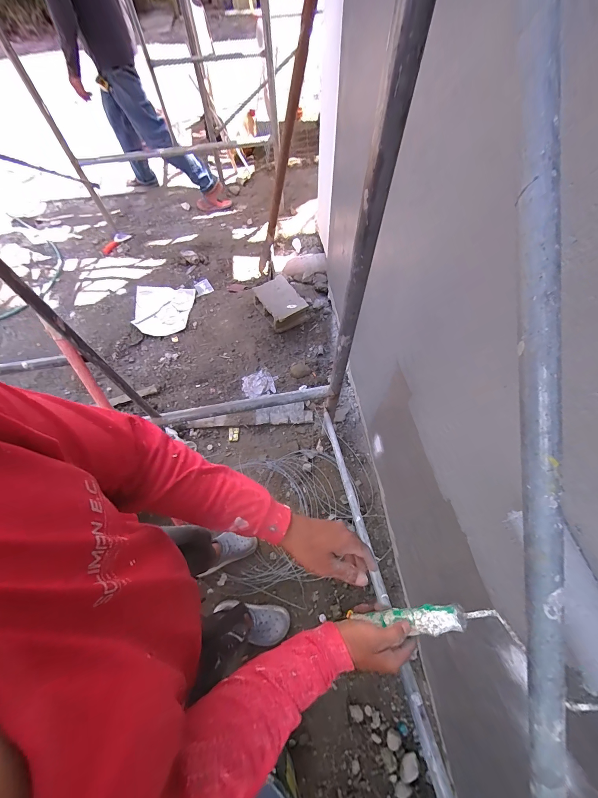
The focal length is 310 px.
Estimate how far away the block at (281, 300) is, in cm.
177.9
